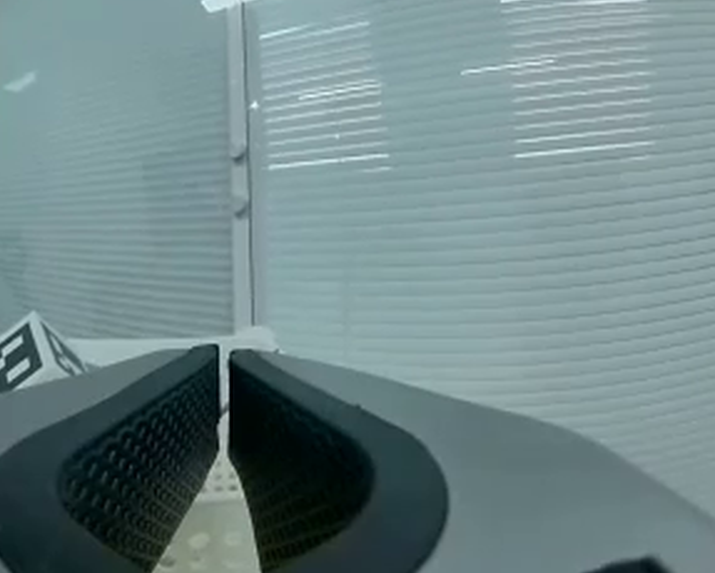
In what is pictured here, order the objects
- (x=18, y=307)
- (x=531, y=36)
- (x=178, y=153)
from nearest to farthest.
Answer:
(x=531, y=36) < (x=178, y=153) < (x=18, y=307)

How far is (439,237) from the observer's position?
23.97 inches

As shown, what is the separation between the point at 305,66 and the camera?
0.58 meters

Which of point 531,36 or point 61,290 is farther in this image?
point 61,290

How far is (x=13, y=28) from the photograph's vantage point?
60.9cm

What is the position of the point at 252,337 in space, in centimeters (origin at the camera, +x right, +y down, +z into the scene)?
(-11.7, 6.3, 44.2)

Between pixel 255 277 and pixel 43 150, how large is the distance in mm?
648

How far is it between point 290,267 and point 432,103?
1.170ft

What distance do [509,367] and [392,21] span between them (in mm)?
587

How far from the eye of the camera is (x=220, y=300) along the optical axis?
2.190 feet

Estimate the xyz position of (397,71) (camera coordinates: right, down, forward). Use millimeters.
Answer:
(84, -340, 566)

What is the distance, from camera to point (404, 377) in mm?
656

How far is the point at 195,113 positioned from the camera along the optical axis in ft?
2.00

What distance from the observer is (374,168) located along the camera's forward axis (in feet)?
1.97

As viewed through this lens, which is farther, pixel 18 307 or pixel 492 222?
pixel 18 307

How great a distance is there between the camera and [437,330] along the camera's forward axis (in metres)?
0.64

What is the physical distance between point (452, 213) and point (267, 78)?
389 millimetres

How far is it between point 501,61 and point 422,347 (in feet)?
1.53

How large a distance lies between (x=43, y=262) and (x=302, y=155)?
695 millimetres

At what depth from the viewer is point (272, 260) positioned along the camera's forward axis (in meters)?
0.65

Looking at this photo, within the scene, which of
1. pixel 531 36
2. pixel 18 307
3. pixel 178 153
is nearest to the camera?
pixel 531 36

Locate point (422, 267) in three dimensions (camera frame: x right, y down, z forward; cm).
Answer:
(10.1, -2.7, 62.2)
